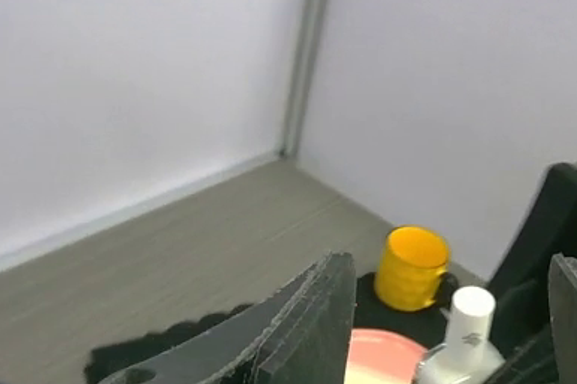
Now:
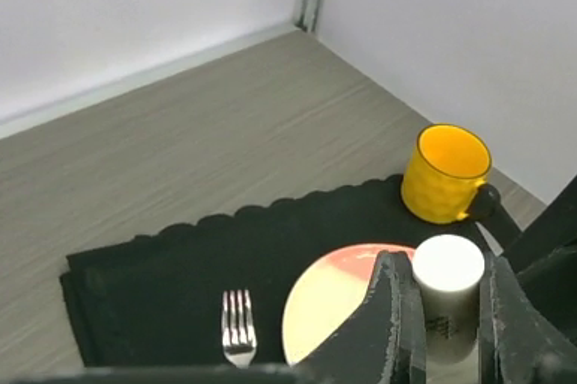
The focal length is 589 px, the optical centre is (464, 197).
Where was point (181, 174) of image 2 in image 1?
[184, 281]
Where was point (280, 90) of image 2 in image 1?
[267, 208]
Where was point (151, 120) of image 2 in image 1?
[157, 238]
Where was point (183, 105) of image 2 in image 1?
[184, 225]
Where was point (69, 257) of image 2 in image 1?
[94, 351]
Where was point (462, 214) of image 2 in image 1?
[429, 301]
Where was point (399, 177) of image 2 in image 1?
[373, 274]
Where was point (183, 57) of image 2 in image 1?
[182, 186]
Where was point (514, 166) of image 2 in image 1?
[474, 262]
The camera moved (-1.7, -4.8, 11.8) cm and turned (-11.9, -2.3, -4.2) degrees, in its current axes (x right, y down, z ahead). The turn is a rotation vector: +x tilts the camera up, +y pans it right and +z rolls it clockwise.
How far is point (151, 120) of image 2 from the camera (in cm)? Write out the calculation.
Same point in image 1: (157, 238)
Lens distortion: small
With the camera's turn undone = (157, 238) rotated by (11.9, 2.3, 4.2) degrees = (186, 94)
Shift in x = 186 - 151 = 35 px
Pixels from centre = 186 - 464 = -278 px
Depth = (focal length * move right - pixels from centre * move ahead) / shift = (589 * (-1.7) - (-278) * 11.8) / 35 = (-1001.3 - (-3280.4)) / 35 = 2279.1 / 35 = 65.1 cm
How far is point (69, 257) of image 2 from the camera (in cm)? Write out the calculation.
Same point in image 1: (94, 351)
Lens distortion: too large to triangulate
Depth ~ 50.7 cm
